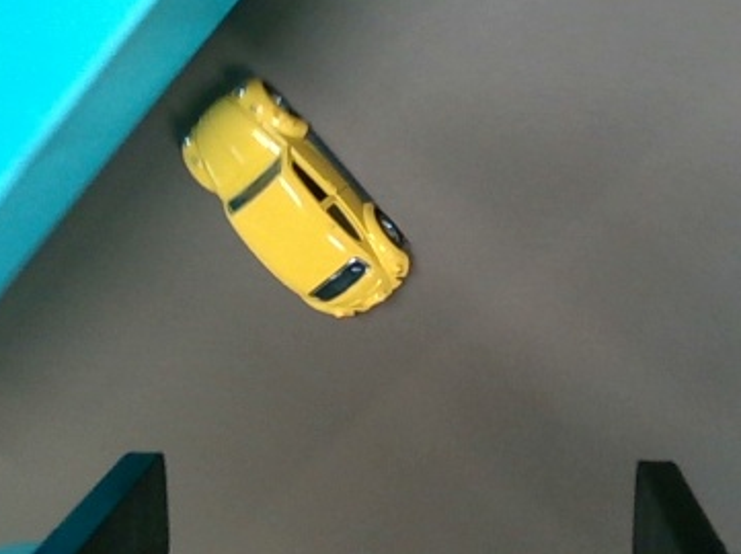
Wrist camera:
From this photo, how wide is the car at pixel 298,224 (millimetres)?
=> Probably around 50 millimetres.
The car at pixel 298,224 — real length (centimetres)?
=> Probably 10.6 centimetres.
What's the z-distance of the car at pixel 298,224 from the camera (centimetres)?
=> Looks like 31.1 centimetres.
